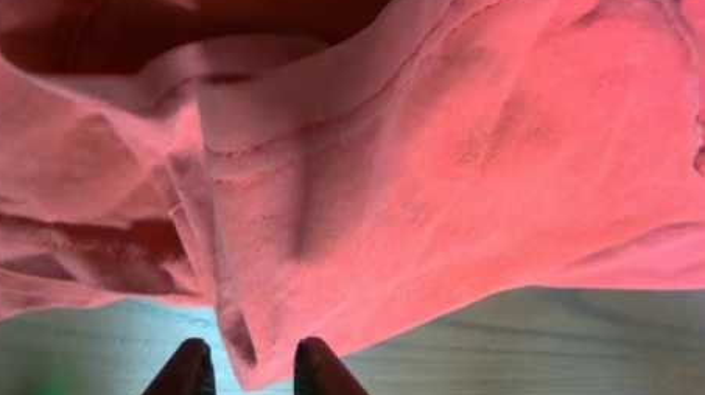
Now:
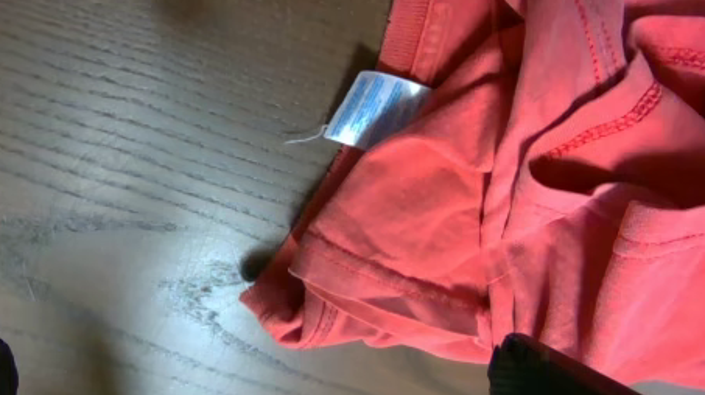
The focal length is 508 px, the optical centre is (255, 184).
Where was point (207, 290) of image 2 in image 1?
hidden
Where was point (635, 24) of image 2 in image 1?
out of view
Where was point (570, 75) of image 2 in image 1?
out of view
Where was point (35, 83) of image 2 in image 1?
out of view
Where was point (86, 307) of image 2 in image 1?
out of view
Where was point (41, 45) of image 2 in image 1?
out of view
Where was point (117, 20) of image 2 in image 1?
out of view
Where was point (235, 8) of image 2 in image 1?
out of view
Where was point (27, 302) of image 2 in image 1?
out of view
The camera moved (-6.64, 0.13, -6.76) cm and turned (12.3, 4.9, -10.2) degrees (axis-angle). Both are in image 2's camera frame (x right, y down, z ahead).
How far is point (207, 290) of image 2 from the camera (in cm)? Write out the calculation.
Match in image 1: hidden, so can't triangulate
Estimated depth ≈ 23.5 cm
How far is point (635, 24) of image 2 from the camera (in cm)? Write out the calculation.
Match in image 1: out of view, so can't triangulate
Estimated depth ≈ 17.9 cm
